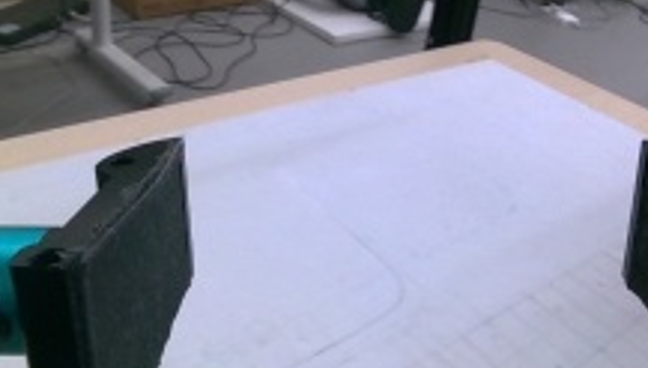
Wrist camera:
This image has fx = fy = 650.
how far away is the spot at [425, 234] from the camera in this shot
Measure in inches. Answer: 16.5in
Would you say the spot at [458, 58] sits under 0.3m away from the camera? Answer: no
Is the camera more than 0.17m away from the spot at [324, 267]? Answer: yes
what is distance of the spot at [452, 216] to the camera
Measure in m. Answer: 0.440m
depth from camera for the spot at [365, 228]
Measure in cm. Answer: 41.9cm
